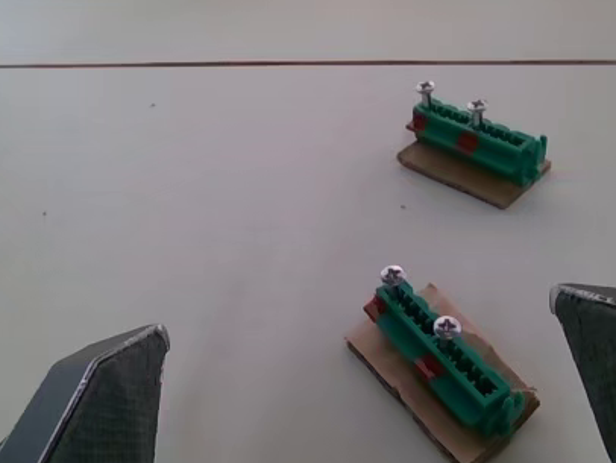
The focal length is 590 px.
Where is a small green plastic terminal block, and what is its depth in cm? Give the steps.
Pixel: (472, 390)
Opposite edges: (375, 294), (513, 429)
Span in the image = √((513 − 375)² + (429 − 294)²) = 193 px
Actual span ≈ 4.6 cm
Depth = focal length × actual span ÷ span in the image = 590 × 4.6 ÷ 193 = 14.1 cm
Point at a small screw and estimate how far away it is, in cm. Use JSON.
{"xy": [425, 87], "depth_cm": 20.0}
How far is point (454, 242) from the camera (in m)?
0.183
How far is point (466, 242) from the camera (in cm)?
18.2
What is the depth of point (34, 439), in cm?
6.5
